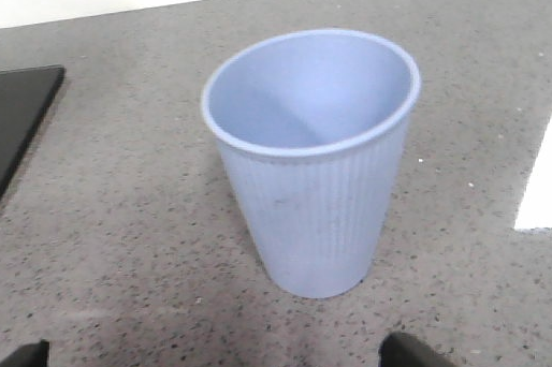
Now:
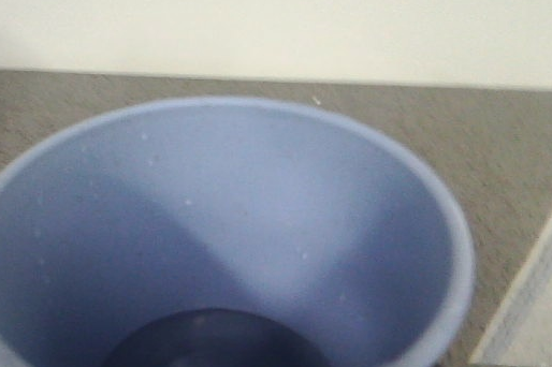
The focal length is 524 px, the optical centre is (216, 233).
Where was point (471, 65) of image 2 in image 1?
out of view
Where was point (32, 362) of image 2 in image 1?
on the gripper
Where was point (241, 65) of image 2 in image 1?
out of view
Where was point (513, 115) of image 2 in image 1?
out of view
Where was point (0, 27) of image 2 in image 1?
out of view
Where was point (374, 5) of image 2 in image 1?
out of view
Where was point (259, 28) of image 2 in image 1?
out of view
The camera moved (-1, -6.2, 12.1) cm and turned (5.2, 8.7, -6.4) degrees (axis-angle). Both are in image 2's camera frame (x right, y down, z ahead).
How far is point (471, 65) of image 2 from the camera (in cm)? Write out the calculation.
In image 1: out of view, so can't triangulate
Depth ~ 38.4 cm
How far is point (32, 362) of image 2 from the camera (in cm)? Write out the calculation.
In image 1: it moves with the camera, so can't triangulate
Depth ~ 9.6 cm
